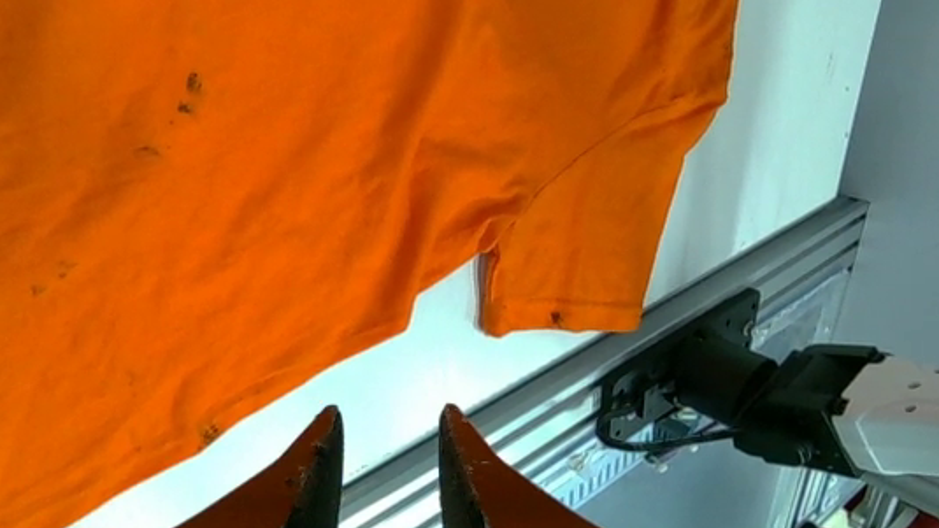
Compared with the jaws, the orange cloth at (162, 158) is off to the left.
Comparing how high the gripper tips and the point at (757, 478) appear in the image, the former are higher.
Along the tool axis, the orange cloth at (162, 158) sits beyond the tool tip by 134mm.
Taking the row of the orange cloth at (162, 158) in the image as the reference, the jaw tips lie below it.
